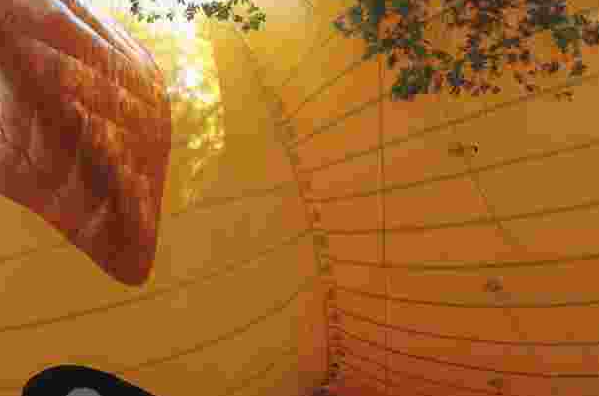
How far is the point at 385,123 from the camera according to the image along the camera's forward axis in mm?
4669

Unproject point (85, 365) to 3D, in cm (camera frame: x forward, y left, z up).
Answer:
(439, 137, -107)

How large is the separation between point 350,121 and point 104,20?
5.66 feet

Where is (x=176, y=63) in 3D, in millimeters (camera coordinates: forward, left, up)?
(4852, 854, 928)

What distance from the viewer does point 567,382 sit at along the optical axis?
16.1 ft

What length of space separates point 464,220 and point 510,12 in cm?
125

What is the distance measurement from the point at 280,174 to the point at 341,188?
0.43 m

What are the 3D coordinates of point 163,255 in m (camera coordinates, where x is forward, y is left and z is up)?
(4.38, 0.86, -0.36)

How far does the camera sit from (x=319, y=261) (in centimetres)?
512

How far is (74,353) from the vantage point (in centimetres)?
435

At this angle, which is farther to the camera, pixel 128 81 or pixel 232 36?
pixel 232 36

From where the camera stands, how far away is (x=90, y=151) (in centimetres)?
394

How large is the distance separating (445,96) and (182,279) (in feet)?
6.54

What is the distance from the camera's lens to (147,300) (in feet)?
14.3

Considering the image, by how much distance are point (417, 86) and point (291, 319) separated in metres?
1.79

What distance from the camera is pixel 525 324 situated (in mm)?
4637

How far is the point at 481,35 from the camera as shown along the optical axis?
4286 mm

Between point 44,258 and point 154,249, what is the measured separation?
0.69m

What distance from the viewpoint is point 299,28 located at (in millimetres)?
5157

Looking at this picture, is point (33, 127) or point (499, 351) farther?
point (499, 351)
